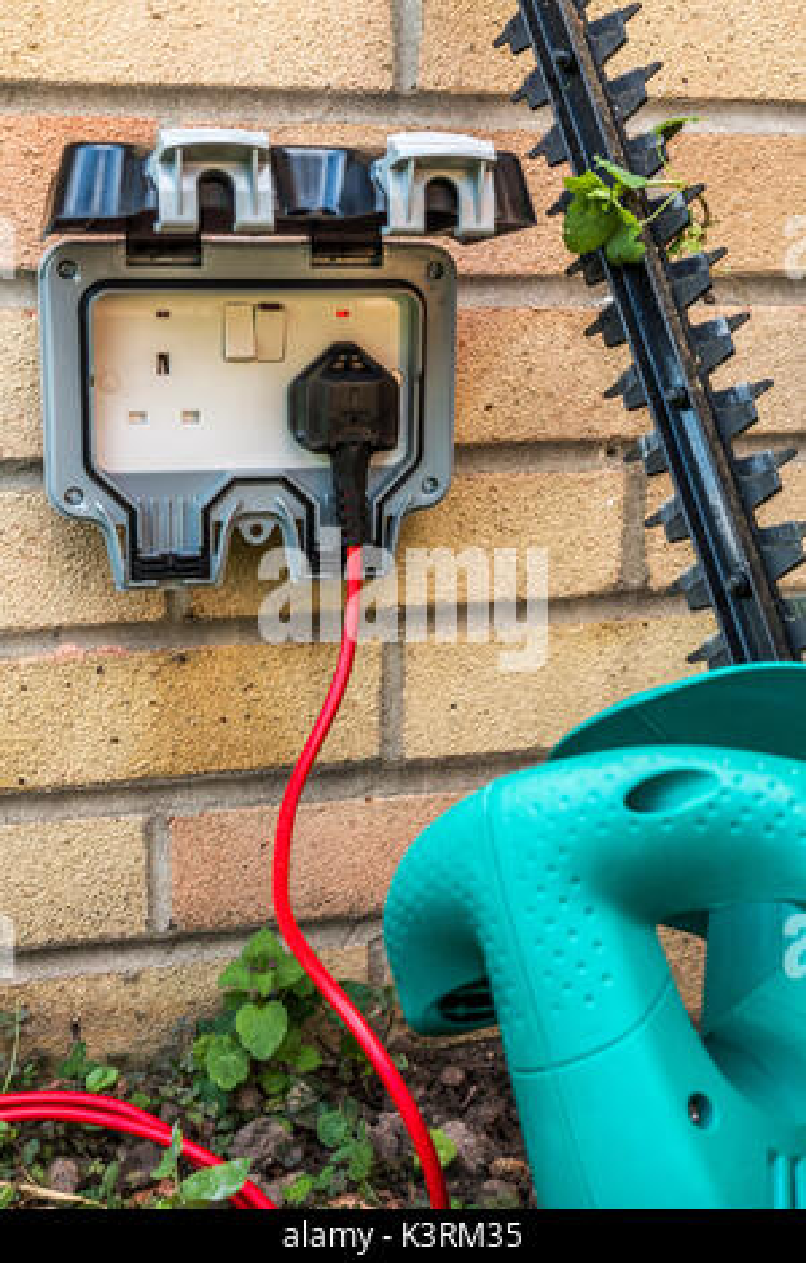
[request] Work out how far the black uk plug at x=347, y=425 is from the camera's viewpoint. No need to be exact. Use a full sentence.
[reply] Relative to the camera, the black uk plug at x=347, y=425 sits at a depth of 0.88 m.
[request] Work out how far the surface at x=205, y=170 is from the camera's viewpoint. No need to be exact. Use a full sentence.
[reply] Relative to the camera, the surface at x=205, y=170 sits at a depth of 0.81 m.
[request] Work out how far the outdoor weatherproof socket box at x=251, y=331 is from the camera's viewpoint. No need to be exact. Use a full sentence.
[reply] Relative to the camera, the outdoor weatherproof socket box at x=251, y=331 sits at a depth of 0.89 m.
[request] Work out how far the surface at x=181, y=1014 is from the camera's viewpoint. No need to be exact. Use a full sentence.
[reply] Relative to the camera, the surface at x=181, y=1014 sits at a depth of 0.99 m.
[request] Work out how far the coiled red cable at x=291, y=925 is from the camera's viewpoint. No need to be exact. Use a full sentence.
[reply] Relative to the camera, the coiled red cable at x=291, y=925 sits at a depth of 0.91 m.
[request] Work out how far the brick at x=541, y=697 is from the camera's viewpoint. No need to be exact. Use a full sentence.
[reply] Relative to the camera, the brick at x=541, y=697 sits at a depth of 0.99 m.
